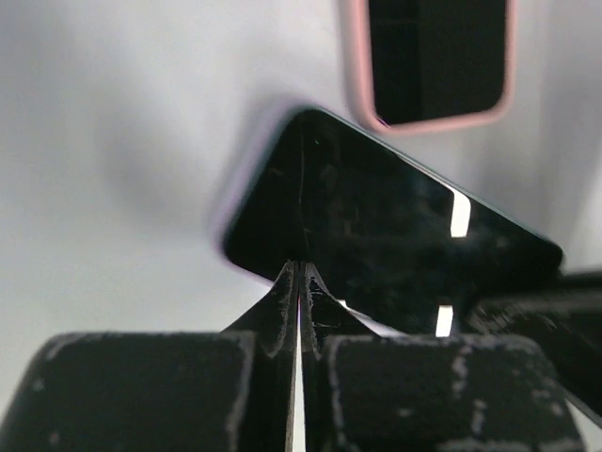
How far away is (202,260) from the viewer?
149 mm

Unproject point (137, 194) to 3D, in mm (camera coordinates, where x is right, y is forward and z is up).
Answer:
(-62, 136, 12)

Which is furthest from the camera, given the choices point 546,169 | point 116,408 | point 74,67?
point 546,169

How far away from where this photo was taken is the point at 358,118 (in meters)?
0.15

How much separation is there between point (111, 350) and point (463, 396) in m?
0.03

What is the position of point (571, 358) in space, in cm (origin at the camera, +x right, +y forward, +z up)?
(11.0, 14.6, -5.4)

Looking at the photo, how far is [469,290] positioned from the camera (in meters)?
0.19

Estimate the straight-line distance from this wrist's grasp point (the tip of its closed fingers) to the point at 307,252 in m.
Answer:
0.01

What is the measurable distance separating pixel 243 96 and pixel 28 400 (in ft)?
0.41

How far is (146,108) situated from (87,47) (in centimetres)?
2.6

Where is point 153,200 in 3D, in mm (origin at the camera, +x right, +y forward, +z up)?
(-57, 138, 10)

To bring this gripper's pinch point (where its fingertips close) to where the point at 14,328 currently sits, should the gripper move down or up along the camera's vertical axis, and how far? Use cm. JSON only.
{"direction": "down", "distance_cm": 2.0}

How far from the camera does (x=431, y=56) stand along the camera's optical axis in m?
0.14

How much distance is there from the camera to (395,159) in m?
0.16

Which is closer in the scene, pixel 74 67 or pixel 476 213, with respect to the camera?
pixel 74 67

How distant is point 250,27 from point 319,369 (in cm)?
13.2

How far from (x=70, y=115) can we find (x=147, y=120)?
25 mm

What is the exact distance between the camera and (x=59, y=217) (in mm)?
130

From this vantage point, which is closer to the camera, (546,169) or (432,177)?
(432,177)

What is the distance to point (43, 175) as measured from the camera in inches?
4.94

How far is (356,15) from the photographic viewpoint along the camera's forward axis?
0.14 m

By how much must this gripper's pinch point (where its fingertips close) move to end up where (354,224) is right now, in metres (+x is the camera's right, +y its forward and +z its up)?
(0.025, 0.013, 0.018)

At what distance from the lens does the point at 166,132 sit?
0.13 metres

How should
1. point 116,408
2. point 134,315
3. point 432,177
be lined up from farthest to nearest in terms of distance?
1. point 432,177
2. point 134,315
3. point 116,408

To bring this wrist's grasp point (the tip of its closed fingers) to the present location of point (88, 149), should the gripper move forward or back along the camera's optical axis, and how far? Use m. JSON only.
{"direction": "back", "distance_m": 0.022}

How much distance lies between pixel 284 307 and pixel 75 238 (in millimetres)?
89

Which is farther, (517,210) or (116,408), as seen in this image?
(517,210)
